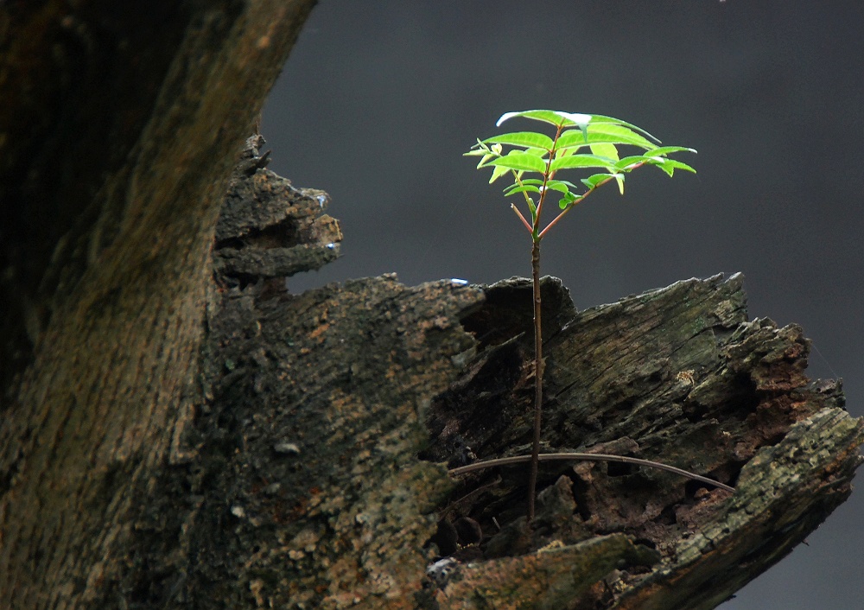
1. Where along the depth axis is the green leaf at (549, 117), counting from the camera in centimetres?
about 61.9 cm
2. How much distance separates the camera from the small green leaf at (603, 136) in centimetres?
about 61.5 cm
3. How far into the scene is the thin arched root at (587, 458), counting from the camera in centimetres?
about 69.3 cm
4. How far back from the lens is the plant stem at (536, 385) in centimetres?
about 68.3 cm
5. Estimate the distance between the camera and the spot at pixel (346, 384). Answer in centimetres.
about 61.3 cm
